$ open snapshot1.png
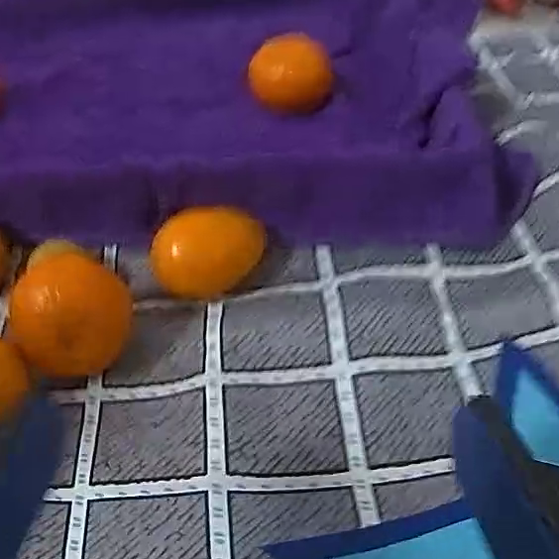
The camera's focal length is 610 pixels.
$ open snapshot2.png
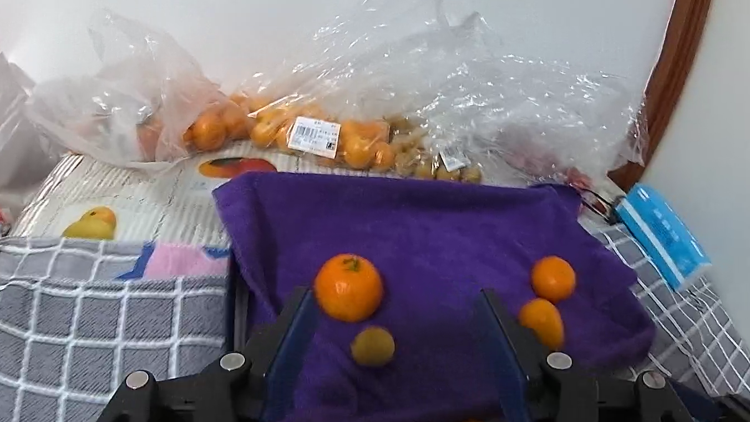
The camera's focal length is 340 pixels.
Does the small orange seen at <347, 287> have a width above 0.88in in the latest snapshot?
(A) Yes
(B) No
(A)
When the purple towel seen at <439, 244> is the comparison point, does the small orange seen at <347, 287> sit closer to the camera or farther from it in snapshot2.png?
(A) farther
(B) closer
(B)
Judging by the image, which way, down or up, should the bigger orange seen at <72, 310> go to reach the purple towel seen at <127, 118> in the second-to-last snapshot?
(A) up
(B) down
(A)
